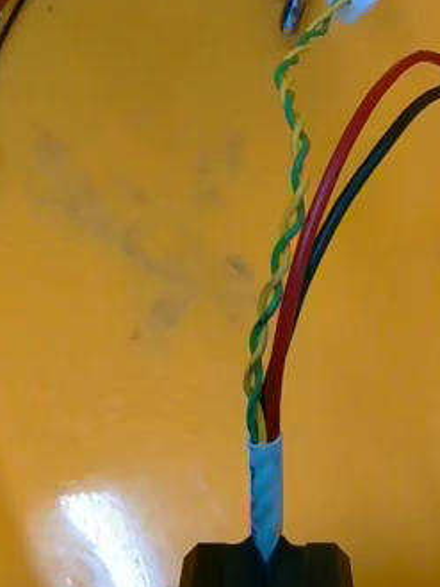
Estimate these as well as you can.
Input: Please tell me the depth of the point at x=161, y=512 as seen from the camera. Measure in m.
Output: About 0.253 m
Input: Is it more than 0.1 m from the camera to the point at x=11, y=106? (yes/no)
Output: Yes
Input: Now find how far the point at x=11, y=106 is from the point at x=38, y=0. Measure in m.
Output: About 0.035 m
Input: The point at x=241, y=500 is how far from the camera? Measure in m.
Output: About 0.242 m
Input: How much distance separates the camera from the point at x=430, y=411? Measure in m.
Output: About 0.214 m
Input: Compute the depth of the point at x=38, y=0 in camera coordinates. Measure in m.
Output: About 0.218 m
